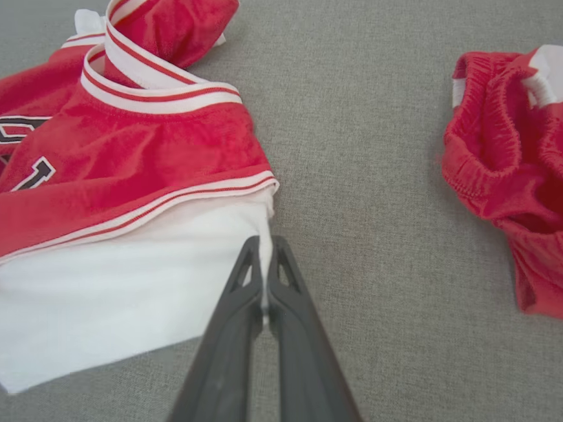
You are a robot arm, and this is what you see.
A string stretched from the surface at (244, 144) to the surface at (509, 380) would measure 183 millimetres.
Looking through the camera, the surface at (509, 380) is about 148 millimetres away.
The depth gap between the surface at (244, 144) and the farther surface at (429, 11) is 54 millimetres.
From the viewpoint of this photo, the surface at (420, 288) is 166 millimetres away.
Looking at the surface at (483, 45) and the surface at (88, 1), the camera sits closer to the surface at (483, 45).
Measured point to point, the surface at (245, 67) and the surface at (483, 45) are 172 millimetres apart.
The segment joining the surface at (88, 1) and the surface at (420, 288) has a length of 390 millimetres.
